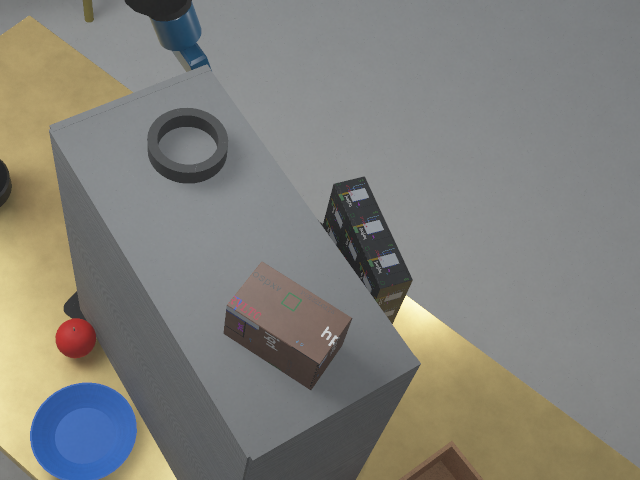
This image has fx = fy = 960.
Is the roll of tape at (193, 121) more than 0.1 ft wide, edge to edge? True or false?
Answer:
True.
Tell me how far into the scene the box at (286, 325) sits, measured from the camera. [feet] A rough figure will do.
Answer:
3
Figure out whether the roll of tape at (193, 121) or the plate at (83, 432) is nearer the camera.
Answer:
roll of tape
